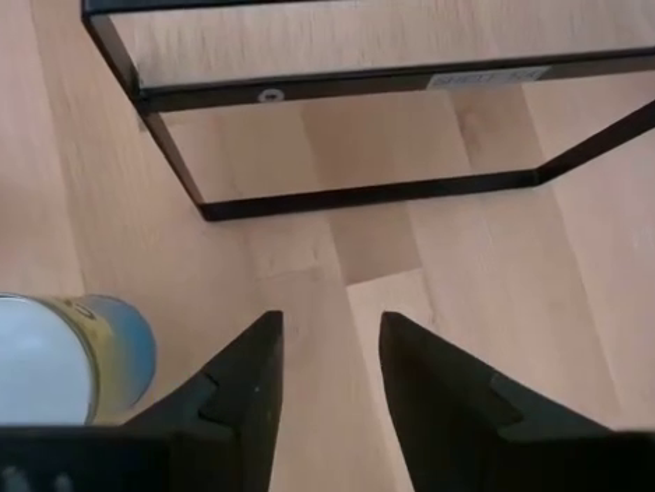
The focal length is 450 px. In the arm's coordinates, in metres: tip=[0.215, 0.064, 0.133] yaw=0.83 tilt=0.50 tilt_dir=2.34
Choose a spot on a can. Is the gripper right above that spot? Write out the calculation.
Can: at (11, 358)
Where the gripper would land: (305, 320)
Offset right in the image ≈ -0.104 m
Offset up in the image ≈ -0.012 m
Image right, in the arm's axes = (cos(yaw), sin(yaw)) = (cos(0.83), sin(0.83)) = (0.675, 0.738)
Image up, in the arm's axes = (-sin(yaw), cos(yaw)) = (-0.738, 0.675)
Move = offset right · image right + offset up · image up = -0.104 · (0.675, 0.738) + (-0.012) · (-0.738, 0.675) = (-0.061, -0.085) m
Goal = tip + move = (0.215, 0.064) + (-0.061, -0.085) = (0.154, -0.021) m
Length of the move = √((-0.061)² + (-0.085)²) = 0.105 m
Lined up (within 0.02 m)? 0.105 ≥ 0.02, so no
